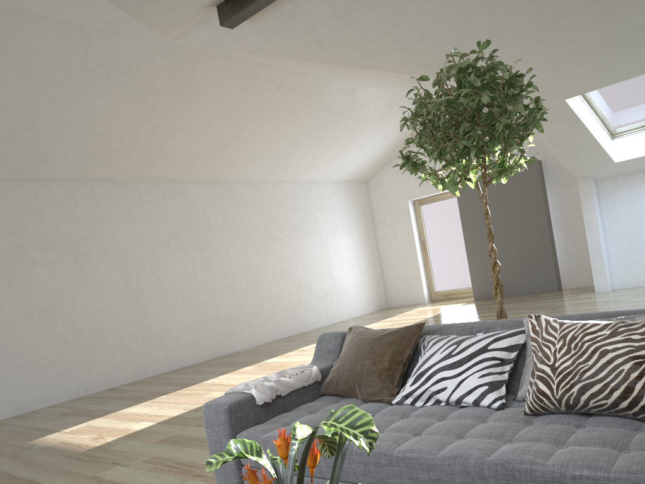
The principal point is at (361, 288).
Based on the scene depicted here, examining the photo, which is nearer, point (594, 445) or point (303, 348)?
point (594, 445)

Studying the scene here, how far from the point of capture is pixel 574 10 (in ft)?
16.7

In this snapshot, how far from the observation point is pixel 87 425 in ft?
17.3

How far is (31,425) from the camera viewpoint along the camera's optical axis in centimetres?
573

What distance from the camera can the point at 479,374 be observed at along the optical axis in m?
2.21

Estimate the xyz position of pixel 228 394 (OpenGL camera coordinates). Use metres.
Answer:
(-0.63, -0.50, -2.64)

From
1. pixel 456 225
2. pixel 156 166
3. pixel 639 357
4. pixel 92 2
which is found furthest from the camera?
pixel 456 225

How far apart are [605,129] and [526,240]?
2556 mm

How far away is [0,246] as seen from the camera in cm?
658

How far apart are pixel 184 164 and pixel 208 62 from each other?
2073 mm

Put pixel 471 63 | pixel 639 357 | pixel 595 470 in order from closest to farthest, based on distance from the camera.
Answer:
pixel 595 470, pixel 639 357, pixel 471 63

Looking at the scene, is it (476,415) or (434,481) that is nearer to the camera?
(434,481)

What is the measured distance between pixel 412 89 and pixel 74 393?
611 cm

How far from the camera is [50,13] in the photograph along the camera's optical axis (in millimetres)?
4725

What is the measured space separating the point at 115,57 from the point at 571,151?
5.69 metres

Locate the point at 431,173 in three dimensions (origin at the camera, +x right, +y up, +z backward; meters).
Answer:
(0.37, 0.60, -2.92)

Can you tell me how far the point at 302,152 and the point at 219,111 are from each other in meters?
2.29

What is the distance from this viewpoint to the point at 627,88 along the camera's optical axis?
266 inches

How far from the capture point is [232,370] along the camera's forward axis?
277 inches

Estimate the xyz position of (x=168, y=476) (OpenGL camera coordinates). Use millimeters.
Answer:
(-1142, -1115, -3312)

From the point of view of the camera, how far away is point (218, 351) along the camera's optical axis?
8.73m

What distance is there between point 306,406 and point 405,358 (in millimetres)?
537

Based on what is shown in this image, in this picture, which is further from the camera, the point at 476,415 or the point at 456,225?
the point at 456,225
